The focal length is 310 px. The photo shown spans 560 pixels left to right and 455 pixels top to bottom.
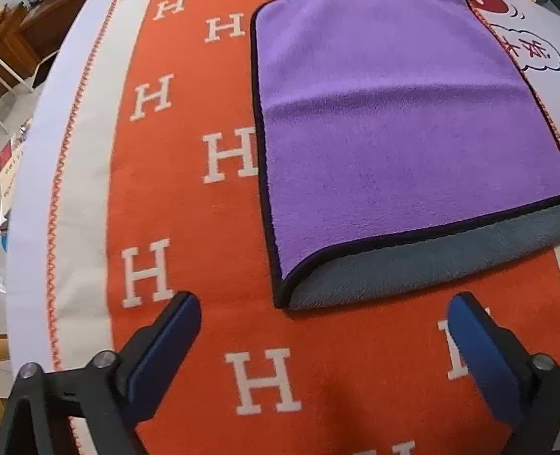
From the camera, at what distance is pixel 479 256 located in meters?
0.187

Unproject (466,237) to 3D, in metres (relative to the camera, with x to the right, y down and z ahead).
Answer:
(0.128, 0.008, 0.188)

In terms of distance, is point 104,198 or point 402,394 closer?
point 402,394

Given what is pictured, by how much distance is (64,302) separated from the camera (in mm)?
228

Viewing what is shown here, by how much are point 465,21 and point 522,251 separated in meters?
0.285

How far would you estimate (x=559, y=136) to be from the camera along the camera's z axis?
21.9cm

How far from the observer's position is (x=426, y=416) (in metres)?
0.174

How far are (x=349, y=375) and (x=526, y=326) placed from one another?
0.147 m

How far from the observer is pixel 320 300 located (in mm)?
193

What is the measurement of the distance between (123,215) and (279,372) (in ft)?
0.580

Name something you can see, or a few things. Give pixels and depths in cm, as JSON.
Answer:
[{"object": "orange runner", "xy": [202, 78], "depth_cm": 27.7}, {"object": "purple towel", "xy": [393, 129], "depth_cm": 23.3}]

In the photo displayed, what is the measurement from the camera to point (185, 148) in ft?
0.834

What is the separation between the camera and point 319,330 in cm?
20.2

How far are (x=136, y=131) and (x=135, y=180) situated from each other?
54 mm

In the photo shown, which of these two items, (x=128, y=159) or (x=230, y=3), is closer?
(x=128, y=159)

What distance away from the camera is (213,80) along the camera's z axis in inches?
10.81

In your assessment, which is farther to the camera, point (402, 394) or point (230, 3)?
point (230, 3)

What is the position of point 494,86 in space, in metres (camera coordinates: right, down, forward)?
(0.212, -0.141, 0.234)
